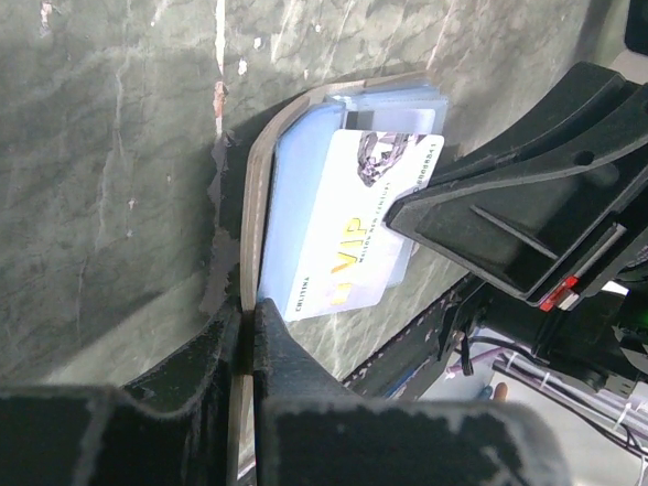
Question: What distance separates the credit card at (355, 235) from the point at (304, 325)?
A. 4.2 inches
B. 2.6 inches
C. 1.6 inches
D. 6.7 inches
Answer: B

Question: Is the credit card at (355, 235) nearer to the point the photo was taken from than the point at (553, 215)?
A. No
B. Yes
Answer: B

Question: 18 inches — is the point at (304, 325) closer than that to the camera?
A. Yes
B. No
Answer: A

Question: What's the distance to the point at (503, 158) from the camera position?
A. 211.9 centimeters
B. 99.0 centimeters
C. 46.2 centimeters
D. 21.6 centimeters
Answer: D

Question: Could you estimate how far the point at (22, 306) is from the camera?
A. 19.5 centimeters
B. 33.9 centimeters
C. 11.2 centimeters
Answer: C

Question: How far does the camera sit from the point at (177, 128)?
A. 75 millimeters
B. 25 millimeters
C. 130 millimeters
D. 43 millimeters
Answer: C

